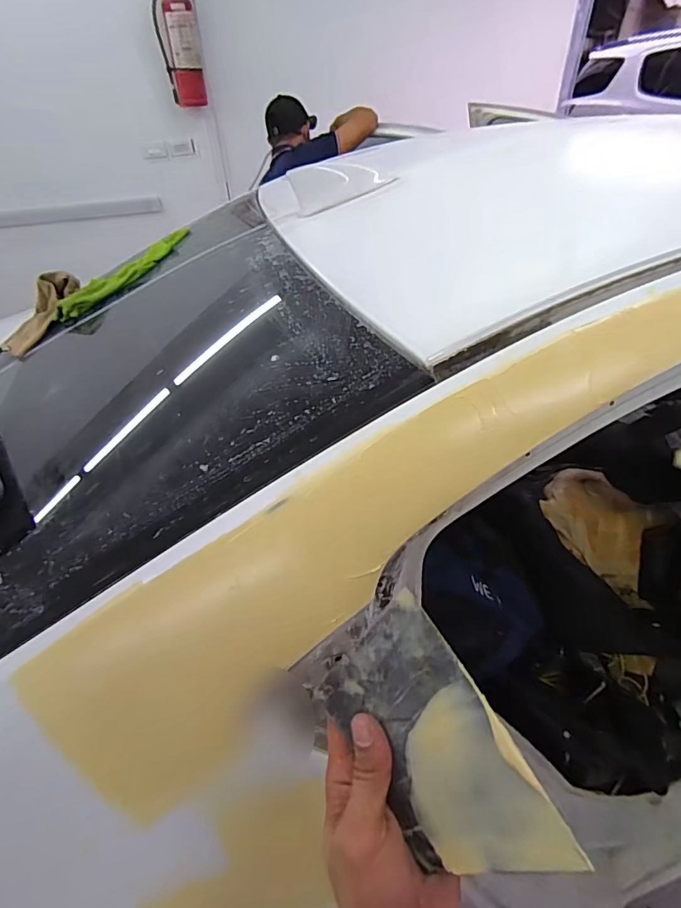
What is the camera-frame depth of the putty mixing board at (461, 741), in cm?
26.8
